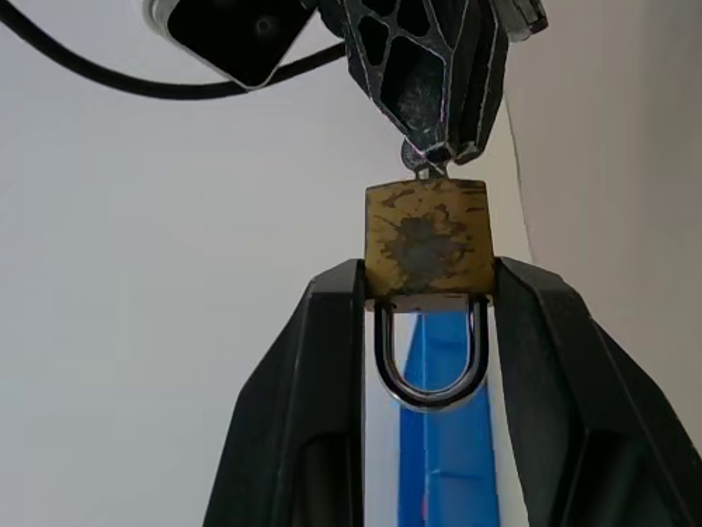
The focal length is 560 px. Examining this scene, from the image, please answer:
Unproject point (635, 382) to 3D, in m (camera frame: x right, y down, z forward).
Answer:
(0.035, 0.015, 0.066)

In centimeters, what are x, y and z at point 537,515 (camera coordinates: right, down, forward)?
(2.5, 3.4, 7.4)

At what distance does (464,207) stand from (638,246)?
0.542 feet

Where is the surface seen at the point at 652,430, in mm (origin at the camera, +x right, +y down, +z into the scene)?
(35, 20, 63)

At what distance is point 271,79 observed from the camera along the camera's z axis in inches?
7.95

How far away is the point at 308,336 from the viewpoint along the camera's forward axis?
7.4 cm

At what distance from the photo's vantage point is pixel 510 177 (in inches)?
17.77

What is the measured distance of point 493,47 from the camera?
0.094 metres

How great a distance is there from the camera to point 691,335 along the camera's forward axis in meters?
0.188

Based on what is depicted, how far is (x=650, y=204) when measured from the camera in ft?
0.728

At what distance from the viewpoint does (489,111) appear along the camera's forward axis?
3.87 inches

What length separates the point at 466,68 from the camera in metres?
0.092

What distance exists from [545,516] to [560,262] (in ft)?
0.897

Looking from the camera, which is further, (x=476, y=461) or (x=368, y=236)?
(x=476, y=461)

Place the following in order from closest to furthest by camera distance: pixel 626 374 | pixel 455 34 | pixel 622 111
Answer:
pixel 626 374 < pixel 455 34 < pixel 622 111

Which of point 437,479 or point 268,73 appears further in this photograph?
point 437,479

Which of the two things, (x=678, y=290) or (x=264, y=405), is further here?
(x=678, y=290)

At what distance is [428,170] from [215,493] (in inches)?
2.58

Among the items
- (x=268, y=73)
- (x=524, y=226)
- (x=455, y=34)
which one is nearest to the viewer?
(x=455, y=34)

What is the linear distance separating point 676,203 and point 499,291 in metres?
0.147

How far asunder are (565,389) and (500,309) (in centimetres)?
3.2

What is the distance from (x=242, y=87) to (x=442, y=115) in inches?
5.16

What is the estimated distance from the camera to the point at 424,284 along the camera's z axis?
97mm
